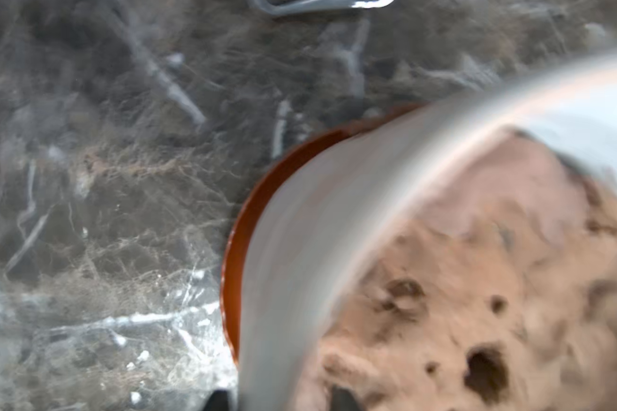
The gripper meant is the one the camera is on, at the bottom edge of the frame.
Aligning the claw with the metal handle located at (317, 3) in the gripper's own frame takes 2.6 centimetres to the right and 11.5 centimetres up.
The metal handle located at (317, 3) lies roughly 22.7 centimetres from the fingertips.
